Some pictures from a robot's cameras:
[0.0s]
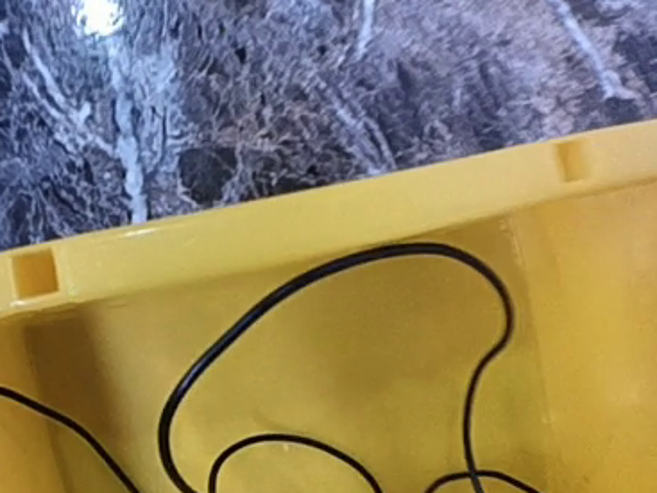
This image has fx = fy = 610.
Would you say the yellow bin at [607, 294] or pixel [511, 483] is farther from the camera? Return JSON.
{"value": "pixel [511, 483]"}
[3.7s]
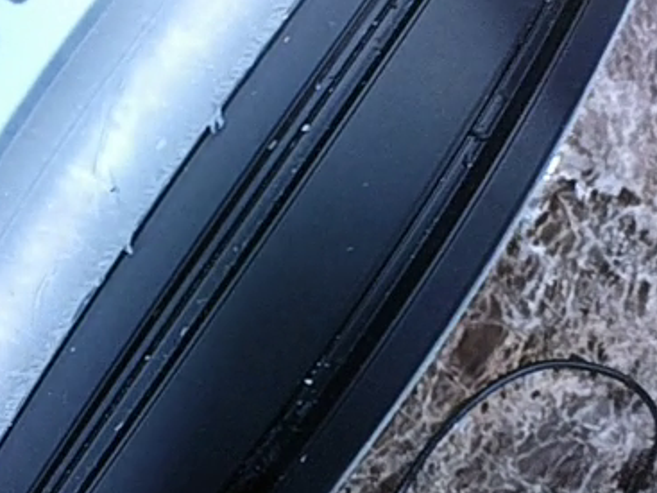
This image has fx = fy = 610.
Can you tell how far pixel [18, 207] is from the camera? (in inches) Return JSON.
{"value_in": 3.8}
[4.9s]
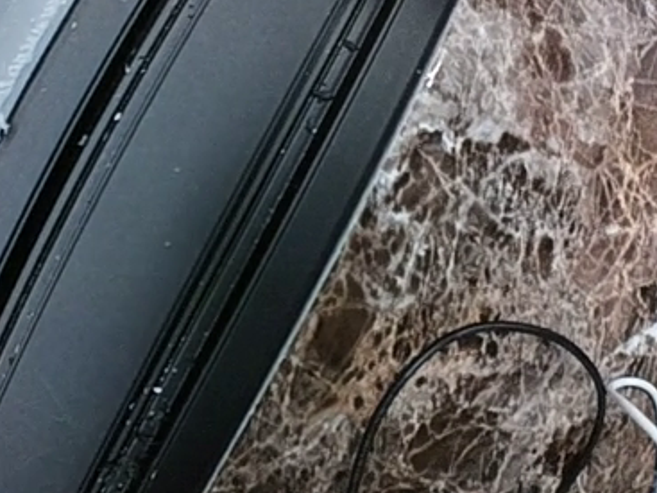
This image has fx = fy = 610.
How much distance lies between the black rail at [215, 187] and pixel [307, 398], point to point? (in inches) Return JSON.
{"value_in": 1.6}
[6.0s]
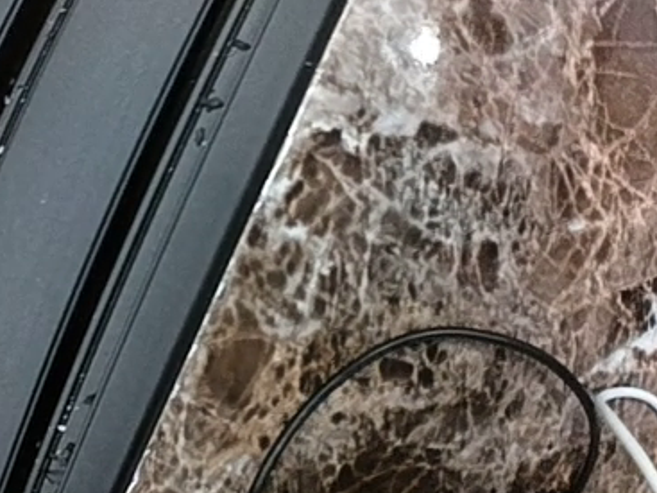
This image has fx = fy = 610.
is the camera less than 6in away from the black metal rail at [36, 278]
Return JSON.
{"value": true}
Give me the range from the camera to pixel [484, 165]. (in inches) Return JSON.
{"value_in": 3.9}
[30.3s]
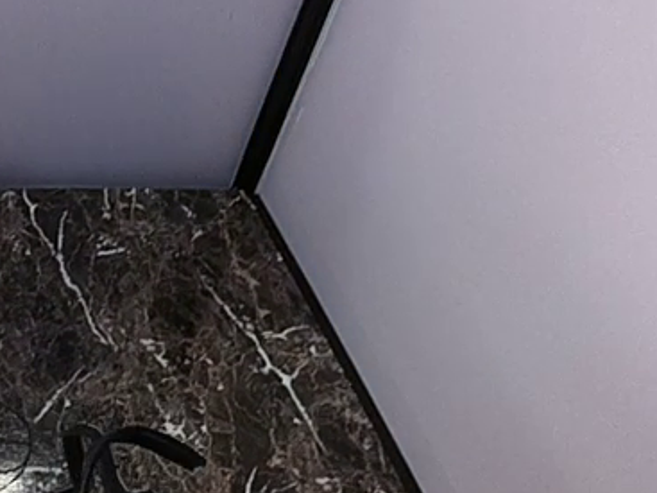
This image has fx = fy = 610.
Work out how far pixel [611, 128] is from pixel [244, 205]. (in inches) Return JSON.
{"value_in": 22.8}
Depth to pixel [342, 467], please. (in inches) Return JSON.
{"value_in": 25.7}
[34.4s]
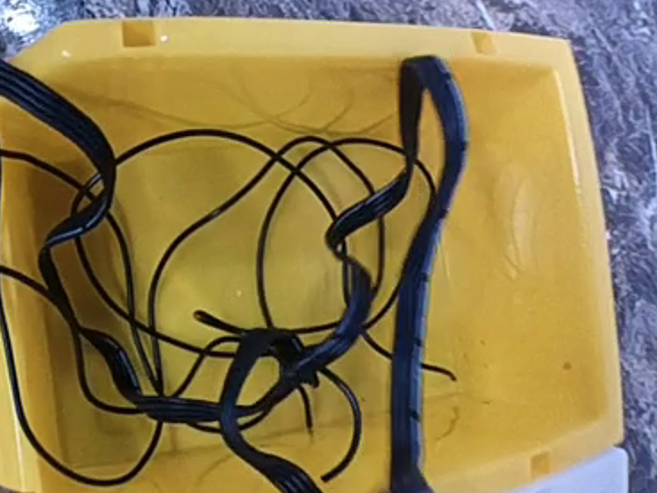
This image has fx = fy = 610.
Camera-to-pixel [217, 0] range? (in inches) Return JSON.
{"value_in": 8.3}
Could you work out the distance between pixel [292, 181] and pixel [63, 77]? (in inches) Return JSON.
{"value_in": 4.0}
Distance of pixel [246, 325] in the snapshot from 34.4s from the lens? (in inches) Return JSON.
{"value_in": 7.8}
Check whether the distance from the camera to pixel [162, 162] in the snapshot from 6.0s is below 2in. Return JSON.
{"value": false}
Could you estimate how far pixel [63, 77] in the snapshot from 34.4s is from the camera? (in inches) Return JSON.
{"value_in": 4.7}
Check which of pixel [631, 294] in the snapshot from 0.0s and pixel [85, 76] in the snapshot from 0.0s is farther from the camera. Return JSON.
{"value": "pixel [85, 76] in the snapshot from 0.0s"}
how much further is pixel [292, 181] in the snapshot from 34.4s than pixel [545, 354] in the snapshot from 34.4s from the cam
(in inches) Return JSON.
{"value_in": 1.3}
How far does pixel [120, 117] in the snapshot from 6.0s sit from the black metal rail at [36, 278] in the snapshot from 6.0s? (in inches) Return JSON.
{"value_in": 1.1}
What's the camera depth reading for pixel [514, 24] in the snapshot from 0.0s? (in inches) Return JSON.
{"value_in": 7.2}
